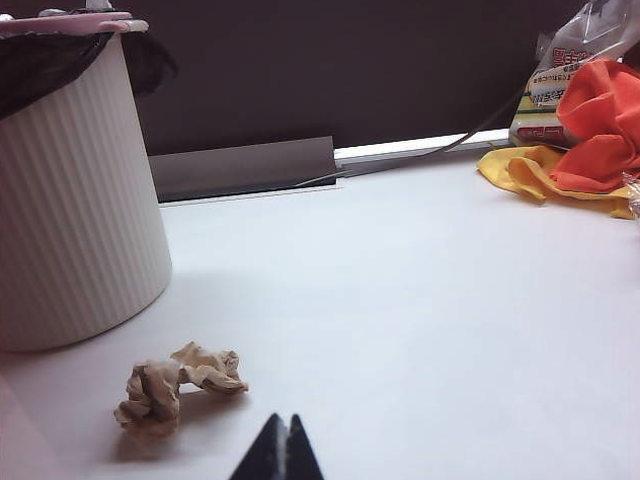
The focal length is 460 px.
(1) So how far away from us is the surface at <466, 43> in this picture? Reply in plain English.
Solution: The depth of the surface at <466, 43> is 73.1 cm.
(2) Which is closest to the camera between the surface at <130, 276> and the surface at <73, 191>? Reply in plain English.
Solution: From the camera's viewpoint, the closer of the surface at <130, 276> and the surface at <73, 191> is the surface at <73, 191>.
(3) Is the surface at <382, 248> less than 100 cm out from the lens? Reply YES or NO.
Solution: YES
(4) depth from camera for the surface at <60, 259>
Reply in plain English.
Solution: The depth at the surface at <60, 259> is 38.0 cm.
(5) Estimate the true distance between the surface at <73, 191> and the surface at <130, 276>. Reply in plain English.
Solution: The segment joining the surface at <73, 191> and the surface at <130, 276> has a length of 9.8 cm.
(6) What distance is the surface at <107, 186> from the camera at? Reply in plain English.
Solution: The camera sees the surface at <107, 186> at a depth of 39.1 cm.
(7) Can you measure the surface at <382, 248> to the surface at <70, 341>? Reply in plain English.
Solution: Taking depth into account, the surface at <382, 248> and the surface at <70, 341> are 31.5 cm apart.
